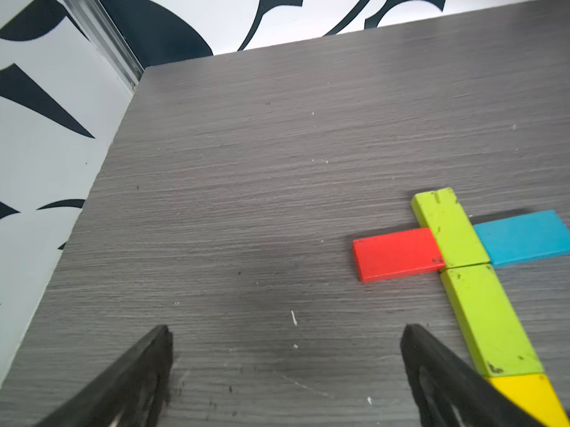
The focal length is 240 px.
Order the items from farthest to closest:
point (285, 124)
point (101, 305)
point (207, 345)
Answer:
point (285, 124) → point (101, 305) → point (207, 345)

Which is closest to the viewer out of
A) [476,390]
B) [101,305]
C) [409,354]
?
[476,390]

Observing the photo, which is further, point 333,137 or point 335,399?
point 333,137

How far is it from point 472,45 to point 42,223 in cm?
58.1

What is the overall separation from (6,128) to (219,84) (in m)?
0.255

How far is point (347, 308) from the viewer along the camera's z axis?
0.185 m

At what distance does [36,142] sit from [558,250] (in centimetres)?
52.8

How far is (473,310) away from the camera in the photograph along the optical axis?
0.163 metres

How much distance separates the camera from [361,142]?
0.844 feet

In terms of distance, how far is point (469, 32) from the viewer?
12.57 inches

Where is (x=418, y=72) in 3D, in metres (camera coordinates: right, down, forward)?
(0.167, -0.166, 0.297)

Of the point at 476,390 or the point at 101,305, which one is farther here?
the point at 101,305

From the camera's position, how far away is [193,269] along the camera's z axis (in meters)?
0.220

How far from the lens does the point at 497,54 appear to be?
0.288 metres

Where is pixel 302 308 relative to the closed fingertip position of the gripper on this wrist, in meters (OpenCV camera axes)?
(0.015, 0.022, 0.093)

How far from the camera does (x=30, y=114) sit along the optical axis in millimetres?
287

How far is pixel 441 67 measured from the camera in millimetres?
293

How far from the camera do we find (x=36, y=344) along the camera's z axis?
213 mm

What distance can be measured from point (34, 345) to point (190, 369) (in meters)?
0.155

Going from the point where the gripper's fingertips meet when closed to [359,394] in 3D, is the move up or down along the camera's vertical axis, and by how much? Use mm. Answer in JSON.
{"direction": "down", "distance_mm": 63}

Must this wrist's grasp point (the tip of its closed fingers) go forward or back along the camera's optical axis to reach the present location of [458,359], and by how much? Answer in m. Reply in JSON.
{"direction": "back", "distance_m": 0.021}

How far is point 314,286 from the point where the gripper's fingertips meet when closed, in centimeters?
10.2

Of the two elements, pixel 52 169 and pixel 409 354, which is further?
pixel 52 169

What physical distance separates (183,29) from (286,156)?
0.977 ft

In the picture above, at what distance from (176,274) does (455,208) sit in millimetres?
246

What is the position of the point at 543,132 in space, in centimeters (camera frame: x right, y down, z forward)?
(24.6, -7.2, 22.7)

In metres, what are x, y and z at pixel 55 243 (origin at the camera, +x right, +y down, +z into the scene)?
(-0.294, 0.035, 0.302)
